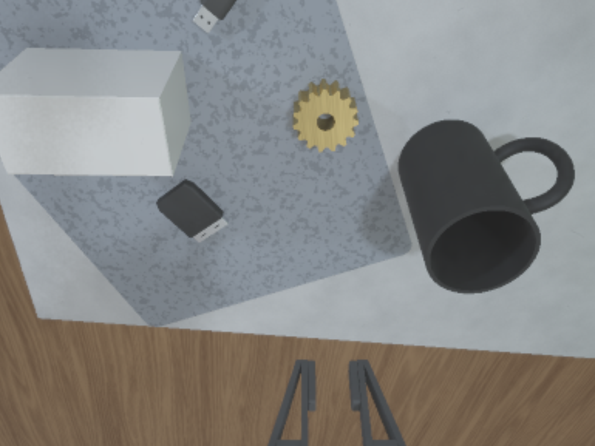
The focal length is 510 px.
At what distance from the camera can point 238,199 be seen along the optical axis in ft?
1.375

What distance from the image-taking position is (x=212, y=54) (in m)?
0.353

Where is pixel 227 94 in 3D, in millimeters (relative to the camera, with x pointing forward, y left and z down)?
(368, 48, -87)

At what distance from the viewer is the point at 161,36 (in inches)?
13.62

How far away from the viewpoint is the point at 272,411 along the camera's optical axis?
2208 millimetres

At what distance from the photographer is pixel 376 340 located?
523 millimetres

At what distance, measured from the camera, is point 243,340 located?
1922 millimetres

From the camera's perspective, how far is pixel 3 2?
1.097ft

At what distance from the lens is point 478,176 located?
12.38 inches

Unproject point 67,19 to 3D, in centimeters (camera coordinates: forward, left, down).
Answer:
(34.0, 14.5, -12.6)
